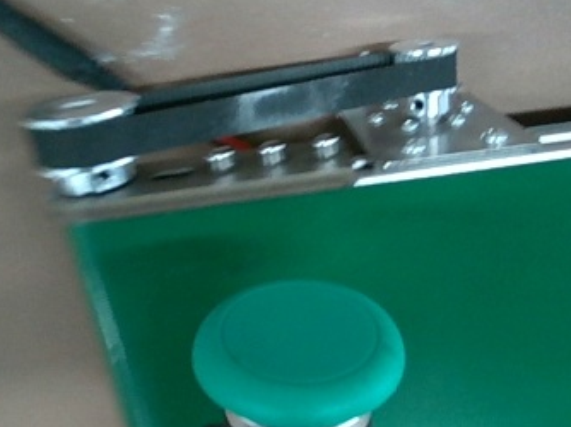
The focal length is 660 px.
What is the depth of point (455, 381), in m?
0.219
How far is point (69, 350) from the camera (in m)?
0.268
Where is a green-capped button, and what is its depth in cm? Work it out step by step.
Location: (300, 357)
Endpoints: (192, 356), (404, 356)
Apparent span = 404 - 192 = 212 px
Physical span ≈ 4.2 cm
Depth = focal length × physical span / apparent span = 660 × 4.2 / 212 = 13.1 cm
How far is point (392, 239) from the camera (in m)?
0.193
